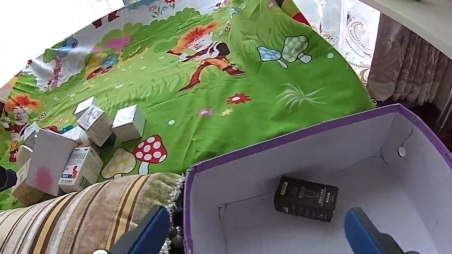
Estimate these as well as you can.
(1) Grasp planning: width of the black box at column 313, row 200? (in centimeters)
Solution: 4.8 centimeters
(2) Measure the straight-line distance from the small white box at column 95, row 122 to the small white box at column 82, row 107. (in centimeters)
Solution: 15.0 centimeters
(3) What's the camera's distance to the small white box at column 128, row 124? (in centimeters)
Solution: 30.3 centimeters
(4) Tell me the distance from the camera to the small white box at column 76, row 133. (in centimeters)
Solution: 30.0 centimeters
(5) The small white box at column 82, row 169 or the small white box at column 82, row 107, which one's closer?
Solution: The small white box at column 82, row 169
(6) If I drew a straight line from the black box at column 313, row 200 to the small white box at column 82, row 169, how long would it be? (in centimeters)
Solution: 31.5 centimeters
